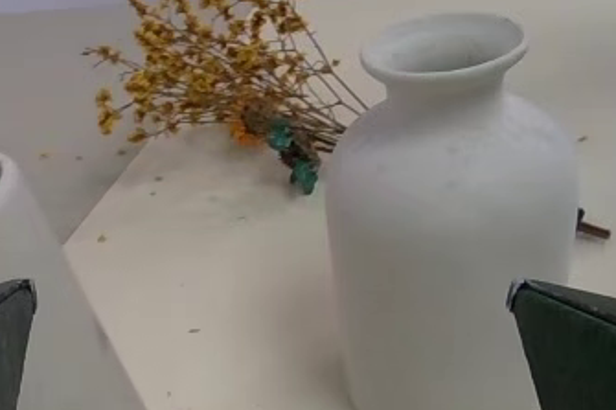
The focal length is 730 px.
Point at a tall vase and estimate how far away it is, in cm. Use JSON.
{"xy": [451, 179], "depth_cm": 20.2}
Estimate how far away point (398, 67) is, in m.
0.221
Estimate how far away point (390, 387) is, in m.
0.246
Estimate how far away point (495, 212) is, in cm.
20.3
